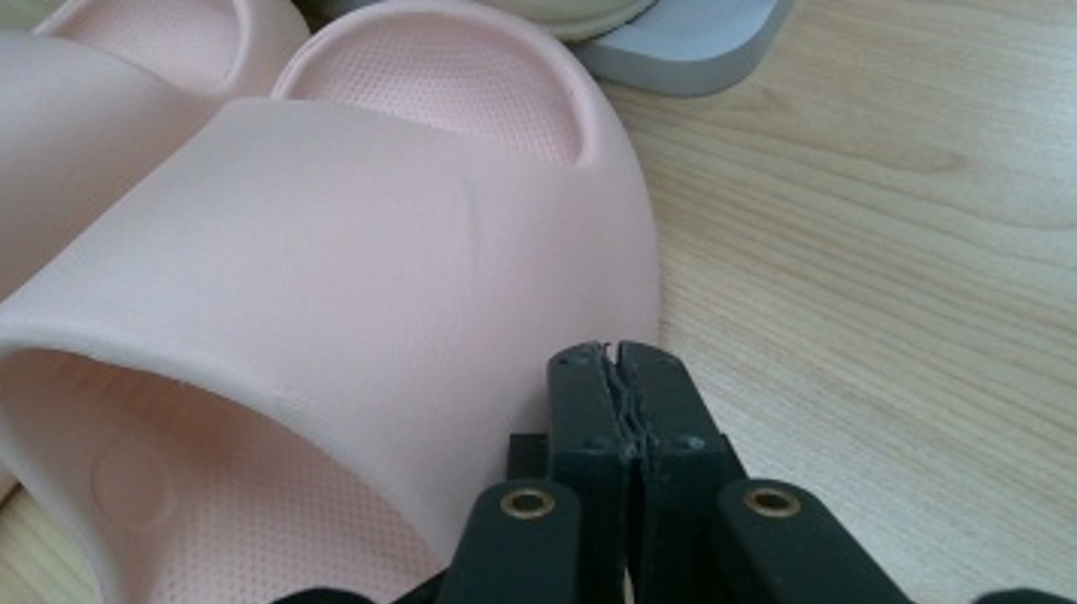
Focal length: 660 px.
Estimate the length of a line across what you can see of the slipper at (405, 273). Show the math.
Real size ≈ 13.8 cm
Edge pixels: (85, 552), (605, 100)
Size in the image = √((605 - 85)² + (552 - 100)²) = 689 px
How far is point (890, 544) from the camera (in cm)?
13.1
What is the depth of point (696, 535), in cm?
7.6
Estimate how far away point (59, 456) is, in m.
0.10
